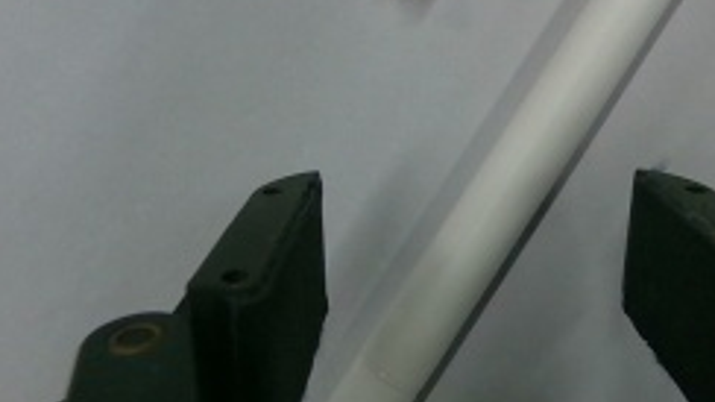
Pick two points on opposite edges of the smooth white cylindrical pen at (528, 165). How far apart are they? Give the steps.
True size: about 1.3 cm
Endpoints: (495, 143), (554, 182)
Size in the image = sqrt((554 - 495)^2 + (182 - 143)^2) = 71 px
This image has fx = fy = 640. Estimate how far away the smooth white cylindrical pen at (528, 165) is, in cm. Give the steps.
Depth = focal length * true size / size in the image = 640 * 1.3 / 71 = 11.7 cm
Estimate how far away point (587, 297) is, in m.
0.118
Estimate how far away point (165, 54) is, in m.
0.130
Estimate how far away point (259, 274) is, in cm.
6.9
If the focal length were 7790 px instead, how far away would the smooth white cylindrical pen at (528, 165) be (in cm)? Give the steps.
Depth = focal length * true size / size in the image = 7790 * 1.3 / 71 = 142.6 cm
